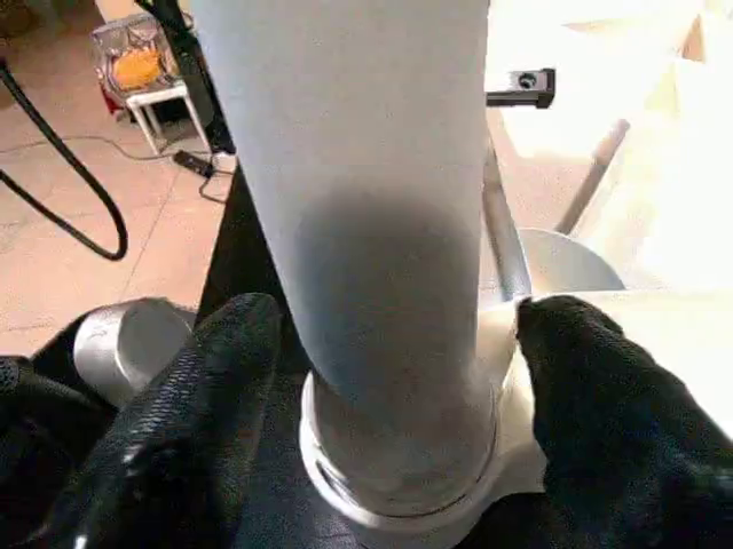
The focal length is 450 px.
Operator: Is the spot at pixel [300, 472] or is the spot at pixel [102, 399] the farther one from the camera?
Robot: It's the spot at pixel [102, 399].
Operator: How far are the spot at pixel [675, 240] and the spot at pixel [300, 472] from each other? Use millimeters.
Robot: Just about 244 mm.
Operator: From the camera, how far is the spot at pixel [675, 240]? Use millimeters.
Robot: About 261 mm.
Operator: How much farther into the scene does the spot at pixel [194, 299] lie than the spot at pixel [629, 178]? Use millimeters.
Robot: The spot at pixel [194, 299] sits 976 mm further back.
